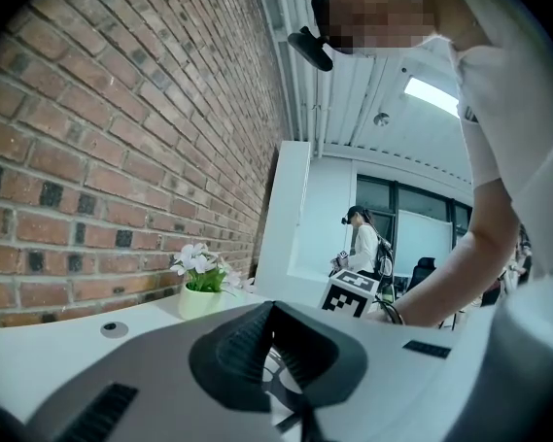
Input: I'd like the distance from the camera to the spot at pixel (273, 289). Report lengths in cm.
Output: About 105.5 centimetres.
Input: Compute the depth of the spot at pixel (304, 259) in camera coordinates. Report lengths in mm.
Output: About 2158 millimetres.
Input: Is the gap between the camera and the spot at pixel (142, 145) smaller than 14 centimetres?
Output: No.
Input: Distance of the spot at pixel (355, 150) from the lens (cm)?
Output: About 238.4 centimetres.
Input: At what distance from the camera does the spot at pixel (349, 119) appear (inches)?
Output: About 73.5 inches.
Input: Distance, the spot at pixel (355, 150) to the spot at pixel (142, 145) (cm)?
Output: About 297.1 centimetres.
